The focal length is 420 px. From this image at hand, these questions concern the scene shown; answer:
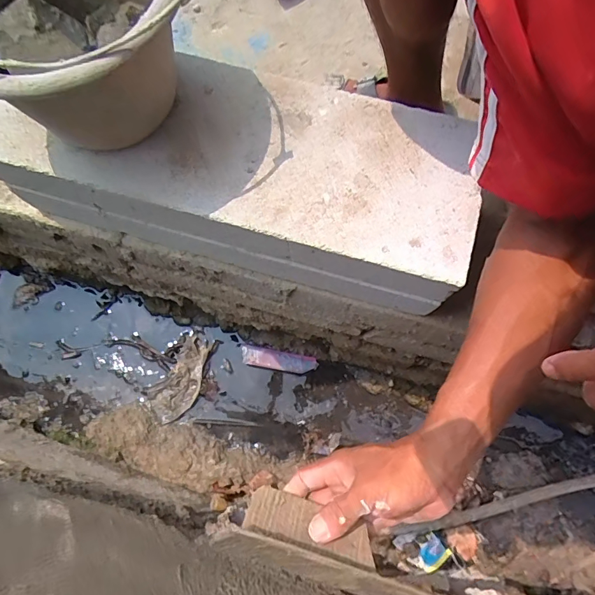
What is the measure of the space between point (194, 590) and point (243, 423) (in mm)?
520

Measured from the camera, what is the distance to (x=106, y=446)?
85.4cm

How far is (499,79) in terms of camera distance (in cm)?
26.4

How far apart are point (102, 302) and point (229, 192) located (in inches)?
23.86

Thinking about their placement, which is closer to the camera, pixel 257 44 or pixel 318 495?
pixel 318 495

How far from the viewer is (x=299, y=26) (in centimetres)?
71.6

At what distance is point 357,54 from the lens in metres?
0.721

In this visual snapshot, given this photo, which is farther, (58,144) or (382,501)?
(58,144)

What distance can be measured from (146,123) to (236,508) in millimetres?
503

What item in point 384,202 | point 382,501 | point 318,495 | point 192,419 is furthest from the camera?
point 192,419

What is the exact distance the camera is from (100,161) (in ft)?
1.553

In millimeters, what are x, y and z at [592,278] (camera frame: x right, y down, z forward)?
(243, -15, 346)

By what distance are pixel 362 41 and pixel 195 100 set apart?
39.9cm

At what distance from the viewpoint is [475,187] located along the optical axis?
1.500 feet

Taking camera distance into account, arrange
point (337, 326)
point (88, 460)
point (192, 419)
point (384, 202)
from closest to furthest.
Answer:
point (384, 202) → point (337, 326) → point (88, 460) → point (192, 419)

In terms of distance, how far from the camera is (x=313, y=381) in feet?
2.950

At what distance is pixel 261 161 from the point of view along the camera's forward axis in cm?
47.3

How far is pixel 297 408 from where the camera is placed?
0.885 metres

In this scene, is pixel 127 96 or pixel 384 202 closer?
pixel 127 96

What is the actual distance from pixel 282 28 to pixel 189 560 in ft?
2.592

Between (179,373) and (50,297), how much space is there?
34.9 centimetres

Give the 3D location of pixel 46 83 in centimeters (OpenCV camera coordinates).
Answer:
(-19.3, -16.4, 32.1)

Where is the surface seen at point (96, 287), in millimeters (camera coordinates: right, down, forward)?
(-452, -22, 945)
